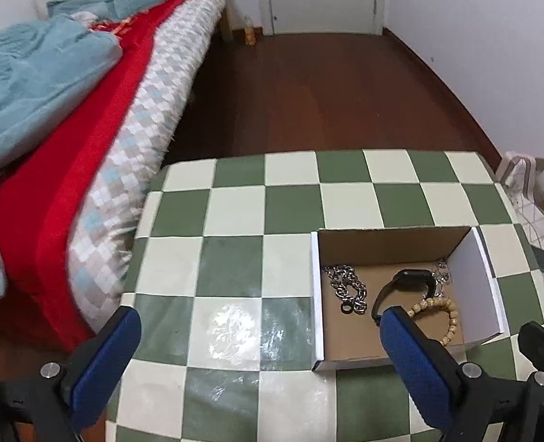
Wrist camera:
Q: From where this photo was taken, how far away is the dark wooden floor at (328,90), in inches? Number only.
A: 53.0
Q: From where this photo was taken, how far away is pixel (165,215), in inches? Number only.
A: 15.0
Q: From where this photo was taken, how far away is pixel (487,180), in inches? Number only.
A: 15.1
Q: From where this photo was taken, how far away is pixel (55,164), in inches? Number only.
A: 15.6
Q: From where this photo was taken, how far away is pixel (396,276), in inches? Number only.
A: 11.2
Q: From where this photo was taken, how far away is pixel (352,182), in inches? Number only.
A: 15.5
